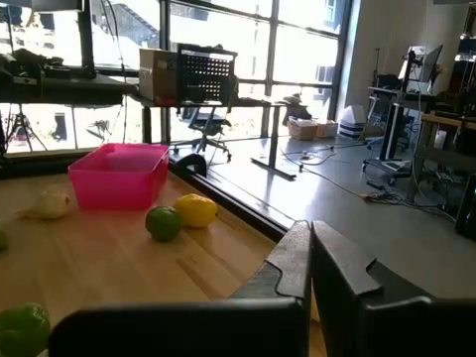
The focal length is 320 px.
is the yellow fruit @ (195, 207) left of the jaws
yes
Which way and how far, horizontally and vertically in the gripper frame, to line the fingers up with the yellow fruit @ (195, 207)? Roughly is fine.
Move 14 cm left and 15 cm down.
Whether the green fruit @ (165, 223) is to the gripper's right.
no
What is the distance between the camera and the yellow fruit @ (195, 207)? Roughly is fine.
I'd estimate 47 cm.
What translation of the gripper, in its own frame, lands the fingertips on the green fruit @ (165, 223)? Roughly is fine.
It's 17 cm left, 15 cm down and 29 cm forward in the gripper's frame.
